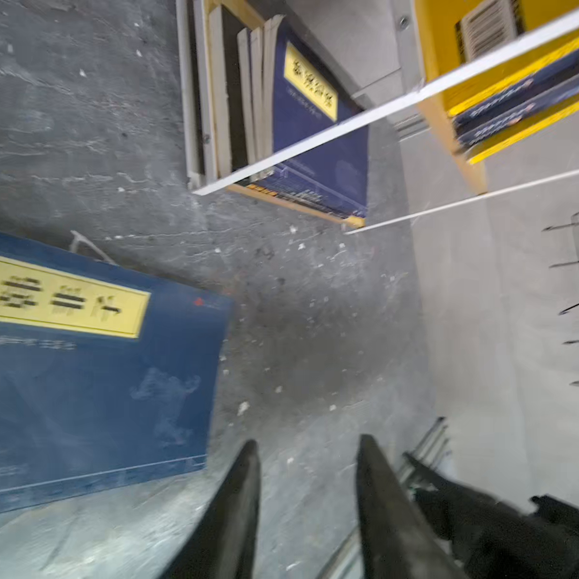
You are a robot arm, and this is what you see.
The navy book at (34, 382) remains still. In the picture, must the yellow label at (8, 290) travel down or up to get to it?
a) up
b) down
b

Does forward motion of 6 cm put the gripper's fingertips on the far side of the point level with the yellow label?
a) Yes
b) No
b

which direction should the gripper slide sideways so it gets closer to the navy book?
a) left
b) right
a

